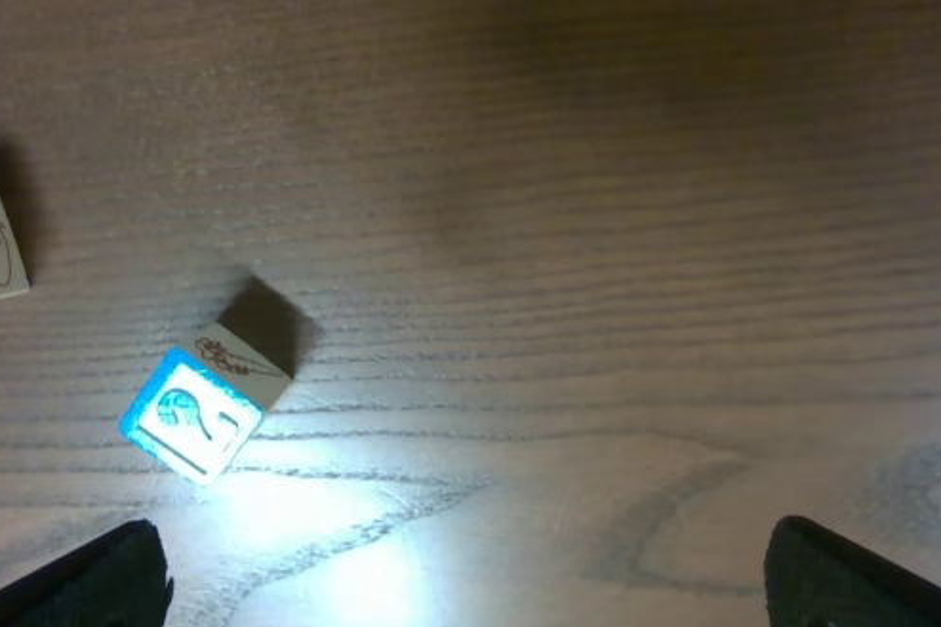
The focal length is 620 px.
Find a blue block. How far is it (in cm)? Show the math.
Location: (189, 420)
Opposite edges: (146, 387), (237, 452)
Size in the image = √((237 - 146)² + (452 - 387)²) = 112 px
Physical size ≈ 2.9 cm
Depth = focal length × physical size / size in the image = 620 × 2.9 / 112 = 16.1 cm
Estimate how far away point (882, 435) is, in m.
0.196
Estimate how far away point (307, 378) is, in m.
0.189
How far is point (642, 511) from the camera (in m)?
0.201
